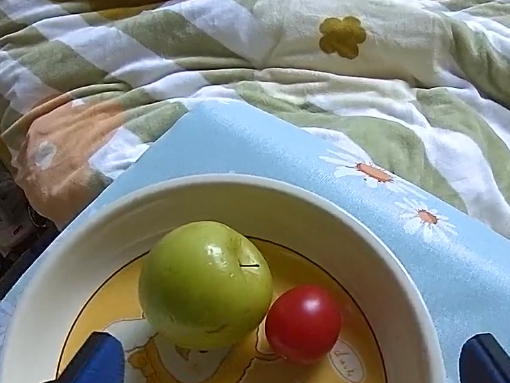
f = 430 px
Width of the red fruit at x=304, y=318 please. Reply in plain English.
It's about 0.030 metres across.
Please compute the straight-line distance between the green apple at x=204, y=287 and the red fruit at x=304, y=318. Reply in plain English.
Just about 0.042 metres.
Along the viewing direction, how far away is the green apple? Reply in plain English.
It's about 0.154 metres away.
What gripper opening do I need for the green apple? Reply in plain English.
I'd say 0.050 metres.
